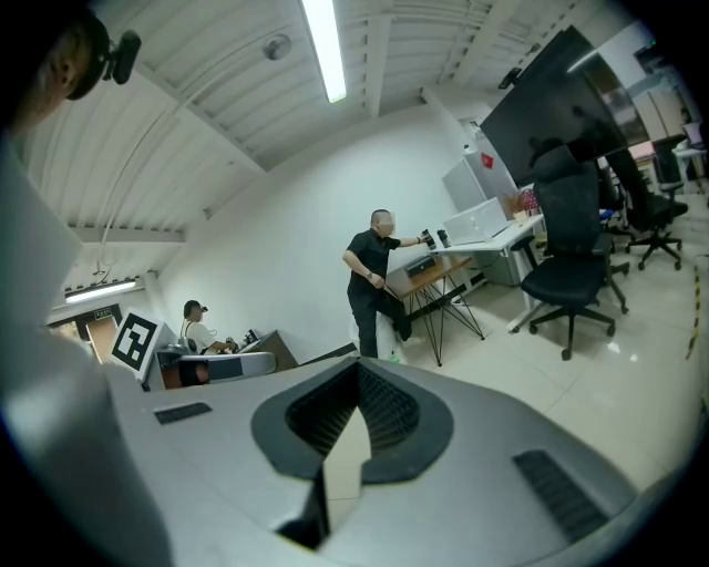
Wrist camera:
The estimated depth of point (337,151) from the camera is 184 cm.
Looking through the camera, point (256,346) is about 176 cm away.
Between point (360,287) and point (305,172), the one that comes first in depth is point (360,287).
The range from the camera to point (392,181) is 187 cm.
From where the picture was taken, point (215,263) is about 206 cm away.
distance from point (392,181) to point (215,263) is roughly 274 cm
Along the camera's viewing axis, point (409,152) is 181 cm out.
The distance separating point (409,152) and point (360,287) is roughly 187 cm.
